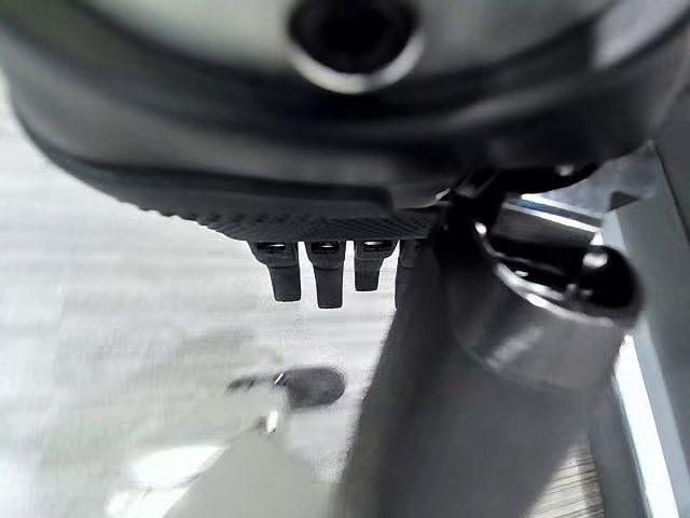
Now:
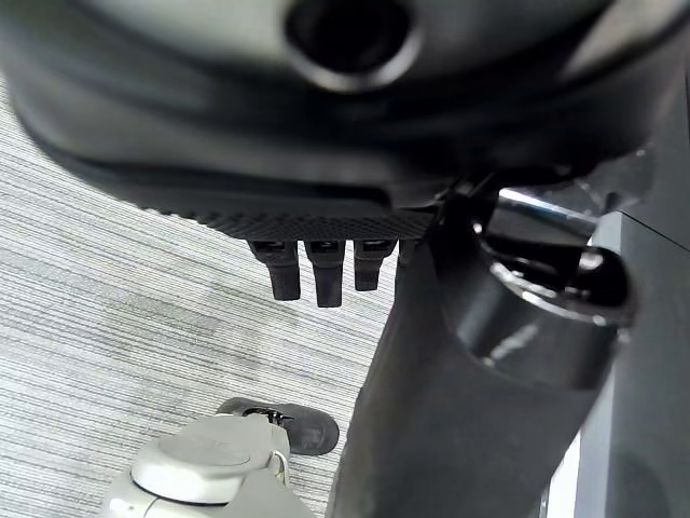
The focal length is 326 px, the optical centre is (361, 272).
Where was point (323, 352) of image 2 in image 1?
hidden
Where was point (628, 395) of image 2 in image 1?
[654, 235]
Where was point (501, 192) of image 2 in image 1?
moved
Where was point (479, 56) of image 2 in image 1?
on the gripper
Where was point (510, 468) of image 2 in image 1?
on the gripper
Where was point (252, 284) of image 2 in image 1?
hidden
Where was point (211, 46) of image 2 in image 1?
on the gripper
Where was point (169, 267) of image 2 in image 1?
hidden
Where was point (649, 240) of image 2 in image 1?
hidden
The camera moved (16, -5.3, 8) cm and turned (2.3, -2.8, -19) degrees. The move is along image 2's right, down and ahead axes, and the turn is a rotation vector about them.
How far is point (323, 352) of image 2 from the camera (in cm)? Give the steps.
In image 1: hidden, so can't triangulate
Depth by eye: about 55.5 cm
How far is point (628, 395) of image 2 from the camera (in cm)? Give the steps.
In image 1: (654, 235)
Lens distortion: small
Without the rotation = (654, 235) rotated by (-2.3, 2.8, 19) degrees = (678, 351)
Disparity in x = 678 - 628 = 50 px
Pixels from centre = 678 - 361 = 317 px
Depth = (focal length * move right - pixels from centre * move ahead) / disparity = (326 * 16 - 317 * 8) / 50 = (5216 - 2536) / 50 = 2680 / 50 = 53.6 cm
